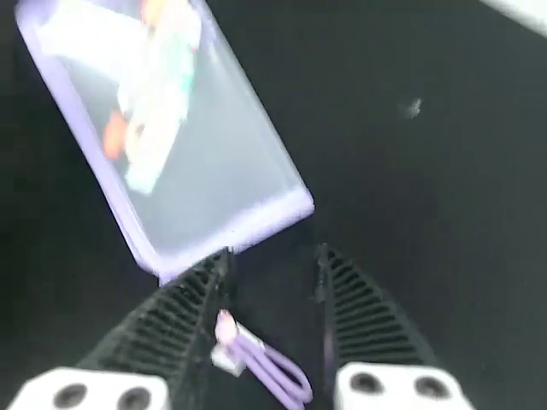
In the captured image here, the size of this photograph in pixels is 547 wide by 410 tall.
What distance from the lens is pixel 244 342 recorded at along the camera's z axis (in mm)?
273

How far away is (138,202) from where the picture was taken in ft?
0.86

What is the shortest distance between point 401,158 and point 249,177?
0.13 metres

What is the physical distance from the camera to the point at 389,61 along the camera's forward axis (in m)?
0.33

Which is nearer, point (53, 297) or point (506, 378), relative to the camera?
point (53, 297)

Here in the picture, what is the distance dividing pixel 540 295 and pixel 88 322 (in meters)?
0.37

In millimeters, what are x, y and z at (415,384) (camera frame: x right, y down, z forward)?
(29, 36, 76)

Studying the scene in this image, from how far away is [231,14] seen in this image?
11.57 inches

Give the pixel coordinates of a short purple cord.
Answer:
[264, 367]

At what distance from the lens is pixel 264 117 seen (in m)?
0.29

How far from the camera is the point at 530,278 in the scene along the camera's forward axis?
0.35 m

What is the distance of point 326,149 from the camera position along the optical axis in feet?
1.00

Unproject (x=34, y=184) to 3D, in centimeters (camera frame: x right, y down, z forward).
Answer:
(-14.7, -0.9, 24.6)

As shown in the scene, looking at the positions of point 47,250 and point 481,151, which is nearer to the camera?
point 47,250

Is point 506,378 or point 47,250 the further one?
point 506,378

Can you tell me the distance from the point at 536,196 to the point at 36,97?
1.362 feet

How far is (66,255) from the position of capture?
0.25 m

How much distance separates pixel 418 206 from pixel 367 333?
0.836ft
